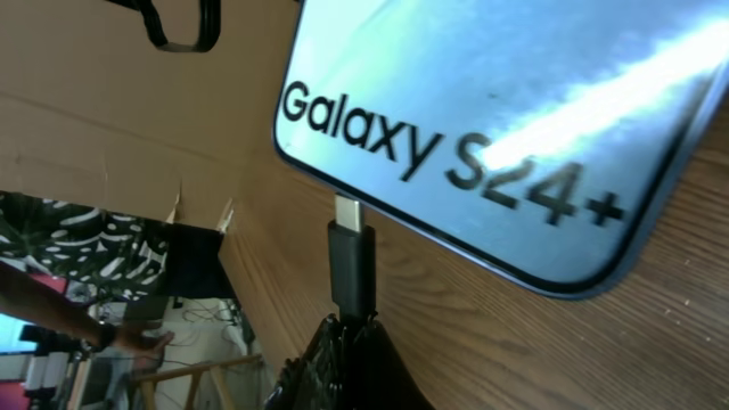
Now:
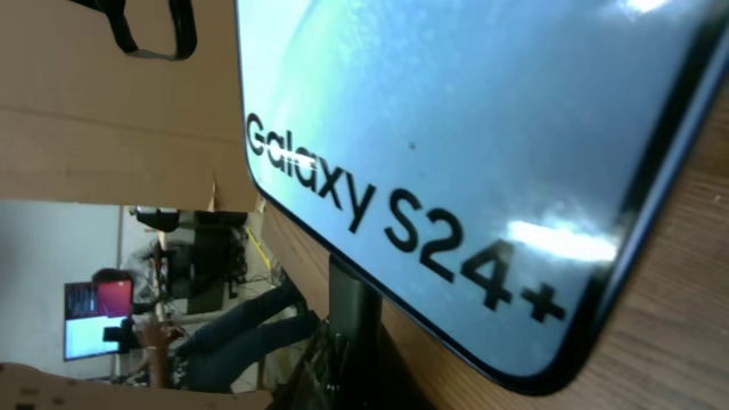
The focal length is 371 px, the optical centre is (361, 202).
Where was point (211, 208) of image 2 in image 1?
[170, 220]
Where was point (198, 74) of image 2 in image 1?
[183, 83]
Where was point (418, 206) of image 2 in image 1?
moved
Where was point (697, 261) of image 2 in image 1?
[645, 373]
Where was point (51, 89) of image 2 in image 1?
[19, 71]
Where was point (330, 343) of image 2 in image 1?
on the gripper
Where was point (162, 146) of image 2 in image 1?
[130, 148]
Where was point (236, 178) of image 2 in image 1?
[203, 193]
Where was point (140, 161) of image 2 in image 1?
[103, 160]
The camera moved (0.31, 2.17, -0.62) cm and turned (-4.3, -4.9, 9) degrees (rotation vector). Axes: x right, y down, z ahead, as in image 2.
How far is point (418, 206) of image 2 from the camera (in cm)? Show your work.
Same point in image 1: it moved, so can't triangulate
Depth by eye ≈ 4.7 cm
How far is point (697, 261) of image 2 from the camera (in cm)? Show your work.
Same point in image 1: (645, 373)
Lens distortion: small
Without the rotation = (645, 373) rotated by (4.3, 4.9, -9) degrees = (713, 301)
Disparity in y = 301 - 261 = 40 px
Pixels from centre = 301 - 202 = 99 px
Depth = (focal length · move down - pixels from centre · move ahead) / disparity = (371 · 2.17 - 99 · (-0.62)) / 40 = (805.07 - (-61.38)) / 40 = 866.45 / 40 = 21.7 cm
